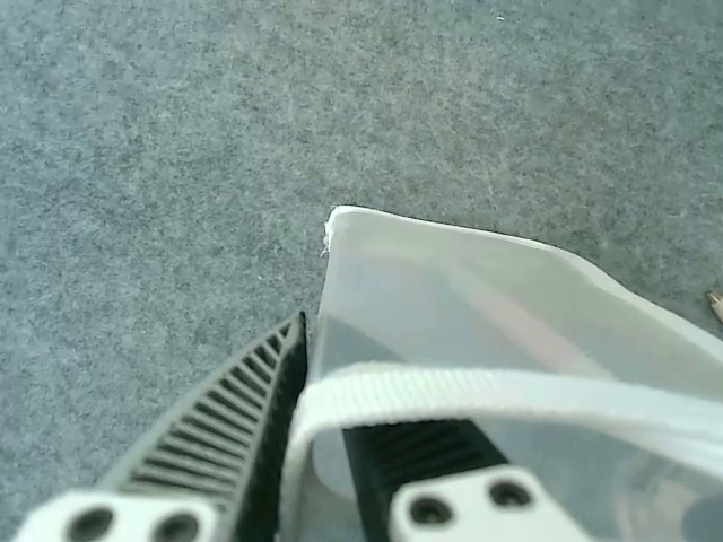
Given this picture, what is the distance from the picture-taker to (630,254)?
271 mm

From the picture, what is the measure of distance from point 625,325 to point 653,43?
16.0 centimetres

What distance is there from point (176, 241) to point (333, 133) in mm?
100

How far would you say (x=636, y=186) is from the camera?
27.5 centimetres

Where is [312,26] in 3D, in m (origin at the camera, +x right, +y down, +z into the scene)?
(-0.026, -0.136, 0.281)

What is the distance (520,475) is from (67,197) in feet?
0.865

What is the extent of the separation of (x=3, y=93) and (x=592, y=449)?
13.75 inches

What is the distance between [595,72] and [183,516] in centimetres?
29.9

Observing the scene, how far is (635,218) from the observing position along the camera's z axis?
0.896ft

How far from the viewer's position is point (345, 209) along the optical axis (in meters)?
0.269

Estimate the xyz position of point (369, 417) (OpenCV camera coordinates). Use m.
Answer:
(0.002, 0.026, 0.094)

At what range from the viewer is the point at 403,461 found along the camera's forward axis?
8.8 cm

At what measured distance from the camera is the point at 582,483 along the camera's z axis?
9.63 inches

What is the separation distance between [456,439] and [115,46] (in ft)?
0.916

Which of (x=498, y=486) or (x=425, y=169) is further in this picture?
(x=425, y=169)

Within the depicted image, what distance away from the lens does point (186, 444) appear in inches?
3.49

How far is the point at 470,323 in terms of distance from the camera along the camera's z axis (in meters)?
0.251

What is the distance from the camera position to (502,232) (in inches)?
10.66

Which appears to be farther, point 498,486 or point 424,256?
point 424,256

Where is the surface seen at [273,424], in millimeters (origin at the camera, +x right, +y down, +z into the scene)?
(-17, 29, 99)
